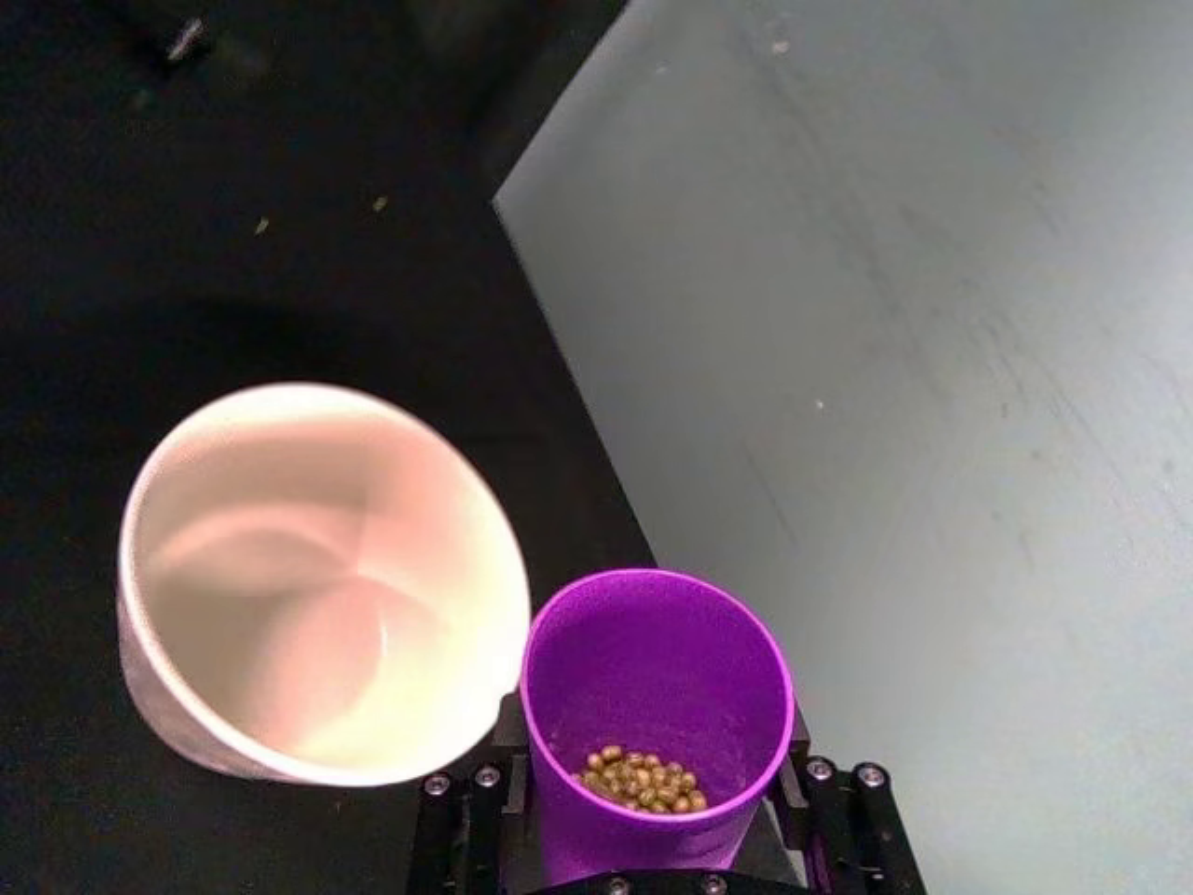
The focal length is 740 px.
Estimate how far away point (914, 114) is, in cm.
64.4
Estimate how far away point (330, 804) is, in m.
0.266
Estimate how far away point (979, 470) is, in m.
0.621
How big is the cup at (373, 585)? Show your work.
Actual size ≈ 13.3 cm
Endpoints: (120, 585), (526, 585)
Size in the image = 526 − 120 = 406 px
